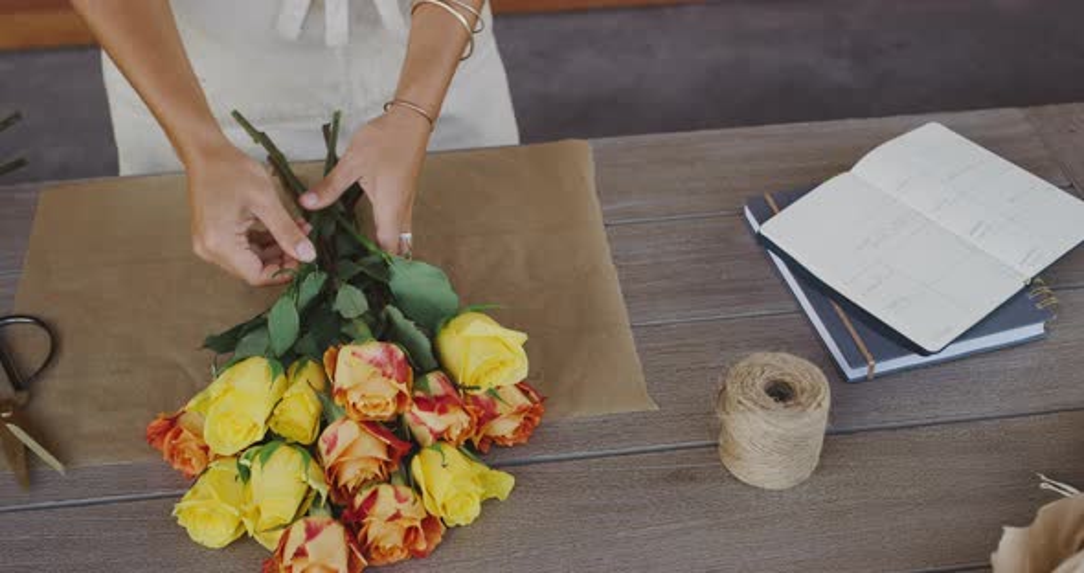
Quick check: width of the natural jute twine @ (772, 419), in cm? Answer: 8.3 centimeters
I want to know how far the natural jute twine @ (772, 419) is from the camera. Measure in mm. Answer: 1208 millimeters
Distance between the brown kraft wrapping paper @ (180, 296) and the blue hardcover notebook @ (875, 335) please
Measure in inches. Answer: 23.9 inches
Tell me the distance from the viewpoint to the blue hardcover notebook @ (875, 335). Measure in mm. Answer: 1356 millimeters
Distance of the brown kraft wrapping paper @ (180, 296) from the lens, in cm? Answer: 143.0 centimeters
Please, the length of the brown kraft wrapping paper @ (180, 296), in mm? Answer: 533 millimeters
